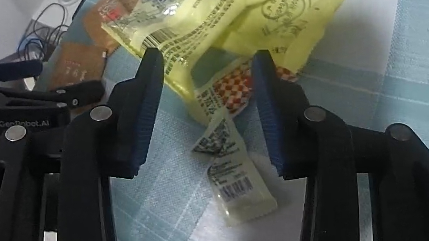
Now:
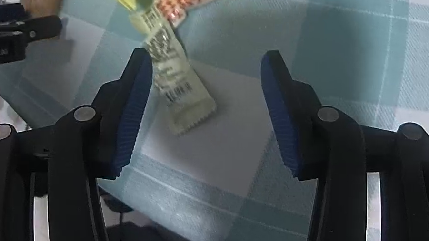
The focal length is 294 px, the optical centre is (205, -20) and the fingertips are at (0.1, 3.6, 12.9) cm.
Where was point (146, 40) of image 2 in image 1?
[205, 134]
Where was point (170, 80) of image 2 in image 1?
[228, 174]
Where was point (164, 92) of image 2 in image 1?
[221, 187]
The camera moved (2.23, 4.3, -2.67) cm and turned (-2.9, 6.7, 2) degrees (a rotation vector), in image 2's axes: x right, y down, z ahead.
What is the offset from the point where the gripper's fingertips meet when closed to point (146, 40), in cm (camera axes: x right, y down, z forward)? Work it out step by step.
Same point in image 1: (205, 134)
Lens distortion: too large to triangulate
Depth by eye ≈ 18.9 cm
Right of the camera ≈ -3.9 cm
Down from the camera ≈ 4.0 cm
From the fingertips = (right, down, depth) − fingertips = (-3.9, 4.0, 18.9) − (0.1, 3.6, 12.9) = (-4.0, 0.4, 6.0) cm
If I closed now, would that point be between the fingertips? no
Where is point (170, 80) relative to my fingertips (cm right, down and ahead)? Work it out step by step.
Same point in image 1: (228, 174)
Lens distortion: too large to triangulate
Depth by eye ≈ 17.9 cm
Right of the camera ≈ -2.2 cm
Down from the camera ≈ 6.4 cm
From the fingertips = (right, down, depth) − fingertips = (-2.2, 6.4, 17.9) − (0.1, 3.6, 12.9) = (-2.3, 2.8, 5.0) cm
If I closed now, would that point be between the fingertips? no
